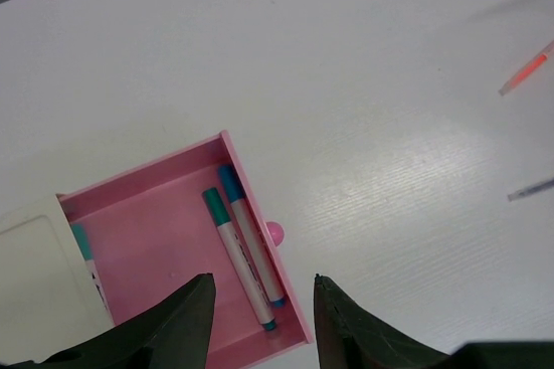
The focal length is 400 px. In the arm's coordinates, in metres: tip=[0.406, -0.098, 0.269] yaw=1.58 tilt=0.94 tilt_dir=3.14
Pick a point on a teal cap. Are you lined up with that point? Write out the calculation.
Teal cap: at (212, 198)
Where the gripper would land if lowered straight down: (267, 272)
Gap right in the image ~ -0.042 m
Gap up in the image ~ 0.058 m
Image right, in the arm's axes = (cos(yaw), sin(yaw)) = (cos(1.58), sin(1.58)) = (-0.009, 1.000)
Image up, in the arm's axes = (-sin(yaw), cos(yaw)) = (-1.000, -0.009)
Move = gap right * image right + gap up * image up = -0.042 * (-0.009, 1.000) + 0.058 * (-1.000, -0.009) = (-0.058, -0.043) m
Goal = tip + move = (0.406, -0.098) + (-0.058, -0.043) = (0.348, -0.141) m
Distance to move = sqrt((-0.058)**2 + (-0.043)**2) = 0.072 m
Lined up (within 0.02 m)? 0.072 >= 0.02, so no
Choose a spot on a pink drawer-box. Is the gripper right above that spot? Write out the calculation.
Pink drawer-box: at (146, 218)
Where the gripper would land if lowered straight down: (267, 272)
Gap right in the image ~ -0.098 m
Gap up in the image ~ 0.044 m
Image right, in the arm's axes = (cos(yaw), sin(yaw)) = (cos(1.58), sin(1.58)) = (-0.009, 1.000)
Image up, in the arm's axes = (-sin(yaw), cos(yaw)) = (-1.000, -0.009)
Move = gap right * image right + gap up * image up = -0.098 * (-0.009, 1.000) + 0.044 * (-1.000, -0.009) = (-0.043, -0.098) m
Goal = tip + move = (0.406, -0.098) + (-0.043, -0.098) = (0.363, -0.196) m
Distance to move = sqrt((-0.043)**2 + (-0.098)**2) = 0.107 m
Lined up (within 0.02 m)? 0.107 >= 0.02, so no
